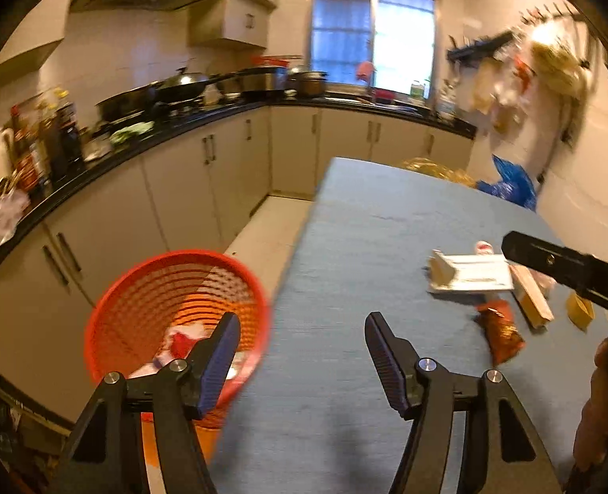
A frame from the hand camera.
Looking through the camera, the point at <384, 57> is about 157.3 centimetres away.
The point at <238, 390> has a depth from the camera of 15.9 centimetres.
Seen from the camera, the point at <301, 69> lies further off than the point at <221, 352> by about 151.5 centimetres.
Of the two, the point at <270, 197> and the point at <189, 123>, the farther is the point at <270, 197>.
The distance between the lens and the point at <171, 331> is 29.4 centimetres.
The actual distance between the point at <238, 390> and the point at <221, 352> is close to 10.3 centimetres.
Measured point to point, the point at <301, 69> and the point at <384, 57> are 76.5 centimetres apart.
